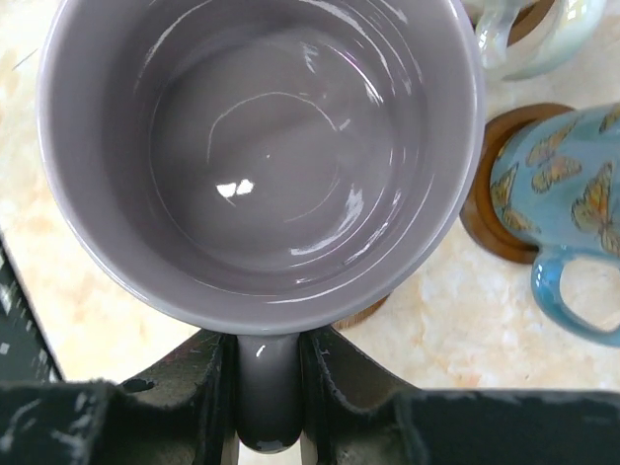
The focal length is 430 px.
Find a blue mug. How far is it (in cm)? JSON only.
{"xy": [595, 178], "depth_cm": 19.1}
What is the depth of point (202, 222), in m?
0.13
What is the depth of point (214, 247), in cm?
12.6
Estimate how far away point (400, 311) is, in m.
0.31
